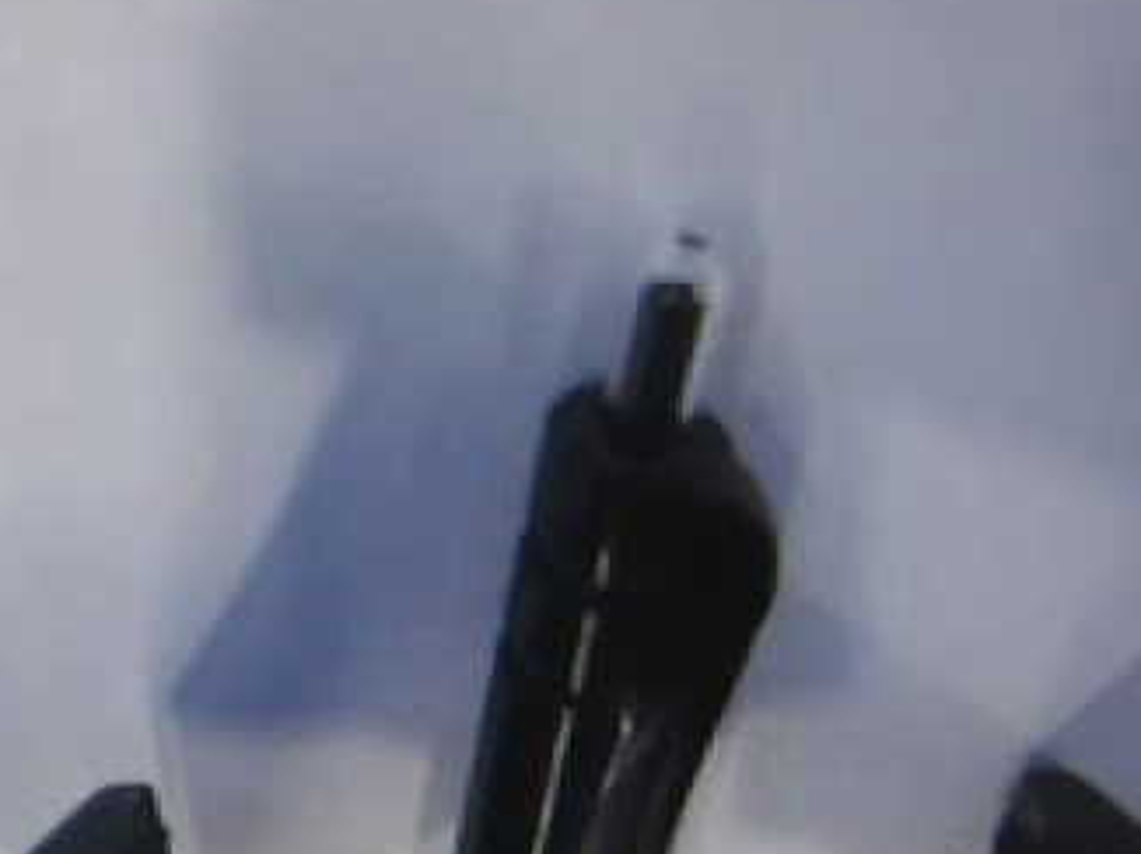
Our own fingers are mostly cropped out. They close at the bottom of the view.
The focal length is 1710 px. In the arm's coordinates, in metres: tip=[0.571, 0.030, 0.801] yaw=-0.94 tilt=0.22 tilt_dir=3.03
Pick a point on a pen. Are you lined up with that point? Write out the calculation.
Pen: at (575, 810)
Spot straight below the gripper: (570, 828)
Offset right in the image: about 0.001 m
Offset up in the image: about 0.009 m
Image right, in the arm's axes = (cos(yaw), sin(yaw)) = (cos(-0.94), sin(-0.94)) = (0.590, -0.808)
Image up, in the arm's axes = (-sin(yaw), cos(yaw)) = (0.808, 0.590)
Move = offset right * image right + offset up * image up = 0.001 * (0.590, -0.808) + 0.009 * (0.808, 0.590) = (0.008, 0.005) m
New position = tip + move = (0.571, 0.030) + (0.008, 0.005) = (0.579, 0.035) m
Distance to move = sqrt(0.008^2 + 0.005^2) = 0.009 m
Lined up (within 0.02 m)? 0.009 < 0.02, so yes
